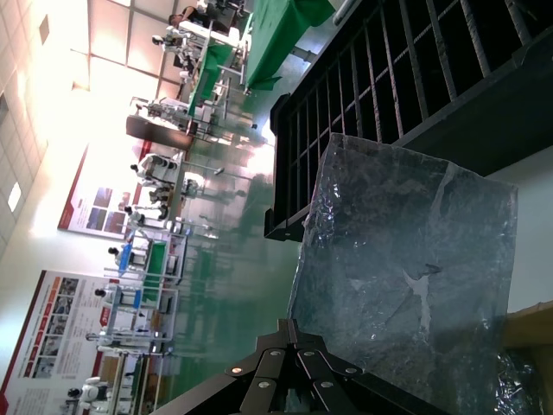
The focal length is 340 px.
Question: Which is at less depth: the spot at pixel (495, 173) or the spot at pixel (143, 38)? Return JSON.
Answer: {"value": "spot at pixel (495, 173)"}

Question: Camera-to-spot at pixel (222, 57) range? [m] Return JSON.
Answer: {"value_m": 5.66}

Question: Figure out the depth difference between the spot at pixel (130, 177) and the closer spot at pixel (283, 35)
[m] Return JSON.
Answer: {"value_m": 6.51}

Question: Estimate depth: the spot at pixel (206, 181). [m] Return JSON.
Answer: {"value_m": 6.50}

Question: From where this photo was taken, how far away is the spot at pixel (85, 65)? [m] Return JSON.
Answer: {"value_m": 7.79}

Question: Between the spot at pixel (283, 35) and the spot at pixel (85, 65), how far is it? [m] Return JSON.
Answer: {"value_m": 7.99}

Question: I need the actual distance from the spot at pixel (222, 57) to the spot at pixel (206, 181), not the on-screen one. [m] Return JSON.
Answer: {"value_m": 2.22}

